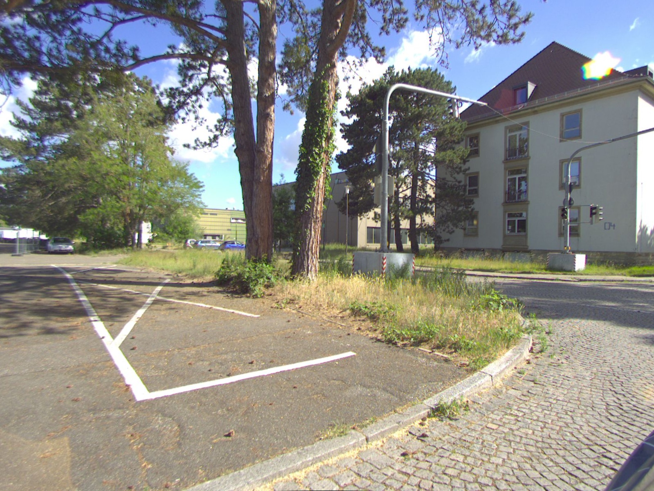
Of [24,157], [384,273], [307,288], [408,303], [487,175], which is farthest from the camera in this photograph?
[24,157]

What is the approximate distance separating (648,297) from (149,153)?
34.5 meters

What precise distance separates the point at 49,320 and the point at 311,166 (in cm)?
635

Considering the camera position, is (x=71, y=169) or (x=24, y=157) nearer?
(x=71, y=169)

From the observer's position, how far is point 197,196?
36073 mm

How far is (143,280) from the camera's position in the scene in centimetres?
1167

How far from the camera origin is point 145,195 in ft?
119

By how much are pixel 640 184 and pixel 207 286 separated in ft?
95.8

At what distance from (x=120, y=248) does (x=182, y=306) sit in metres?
31.6

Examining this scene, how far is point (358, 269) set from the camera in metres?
12.9

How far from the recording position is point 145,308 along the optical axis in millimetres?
7587

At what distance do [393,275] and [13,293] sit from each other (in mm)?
8233

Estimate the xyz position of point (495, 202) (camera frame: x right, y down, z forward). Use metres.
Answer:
(14.61, -3.56, 35.07)

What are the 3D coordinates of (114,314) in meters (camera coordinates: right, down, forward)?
(-3.64, 1.14, 6.99)

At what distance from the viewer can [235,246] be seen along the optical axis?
570 inches

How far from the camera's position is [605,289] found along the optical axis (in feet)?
43.8

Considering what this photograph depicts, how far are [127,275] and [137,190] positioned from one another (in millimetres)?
25397

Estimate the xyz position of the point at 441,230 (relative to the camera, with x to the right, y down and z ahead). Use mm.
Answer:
(9433, -1165, 33343)

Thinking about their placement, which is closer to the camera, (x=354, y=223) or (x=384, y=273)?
(x=384, y=273)

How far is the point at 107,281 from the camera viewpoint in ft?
35.9

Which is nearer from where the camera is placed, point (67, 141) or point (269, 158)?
point (269, 158)

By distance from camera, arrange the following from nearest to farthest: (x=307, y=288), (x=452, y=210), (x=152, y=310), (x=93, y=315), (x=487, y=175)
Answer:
(x=93, y=315), (x=152, y=310), (x=307, y=288), (x=452, y=210), (x=487, y=175)

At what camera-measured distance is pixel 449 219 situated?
3217cm
